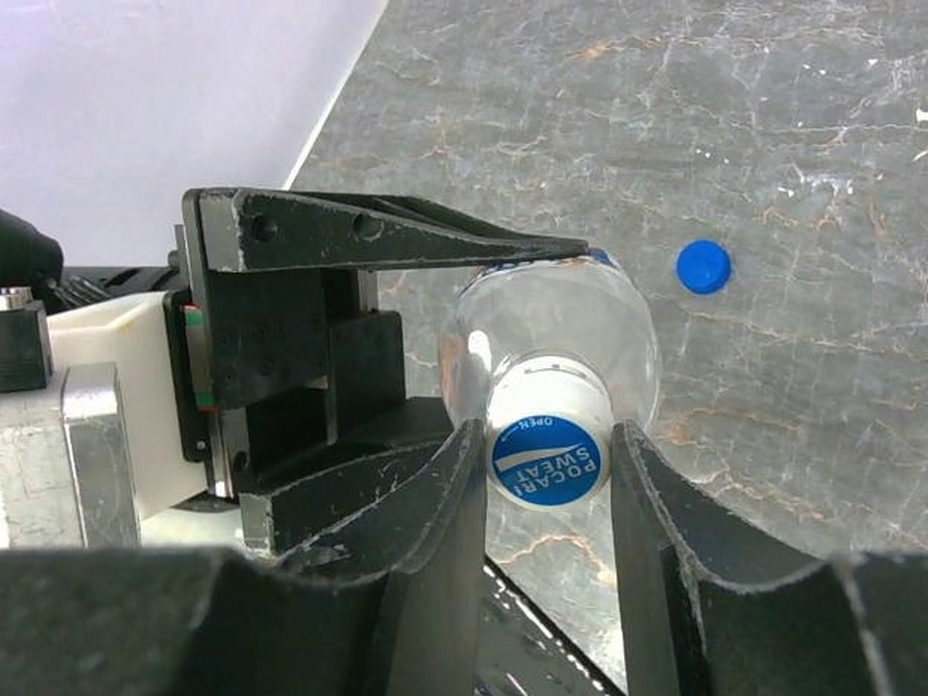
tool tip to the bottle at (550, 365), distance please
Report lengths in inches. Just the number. 0.7
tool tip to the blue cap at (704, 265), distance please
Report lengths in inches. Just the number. 9.7
